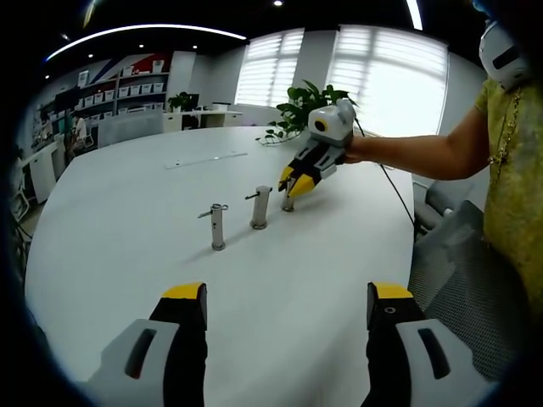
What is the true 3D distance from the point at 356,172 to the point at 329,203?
37.1 cm
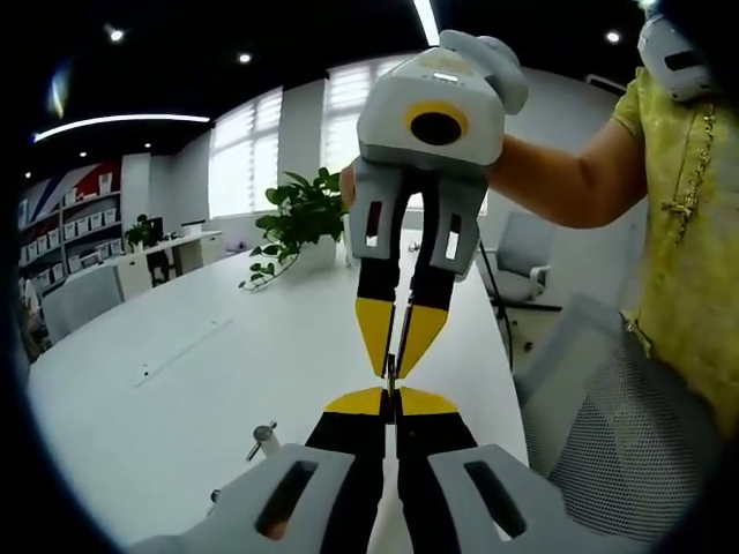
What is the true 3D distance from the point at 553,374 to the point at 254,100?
406.6 cm
